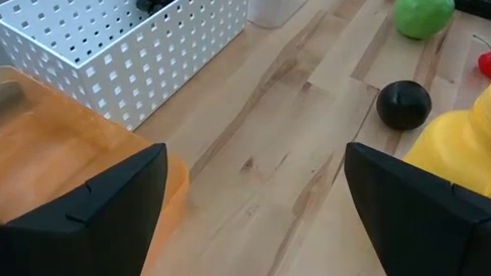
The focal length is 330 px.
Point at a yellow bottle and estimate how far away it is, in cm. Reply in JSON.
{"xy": [480, 146], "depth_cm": 19.3}
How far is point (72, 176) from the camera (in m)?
0.333
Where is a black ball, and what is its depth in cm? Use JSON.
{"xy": [403, 101], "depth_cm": 36.1}
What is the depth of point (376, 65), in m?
0.466
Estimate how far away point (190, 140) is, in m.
0.369
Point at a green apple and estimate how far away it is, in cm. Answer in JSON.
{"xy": [423, 5], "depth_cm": 46.8}
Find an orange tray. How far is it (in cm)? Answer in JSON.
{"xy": [20, 139], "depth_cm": 36.1}
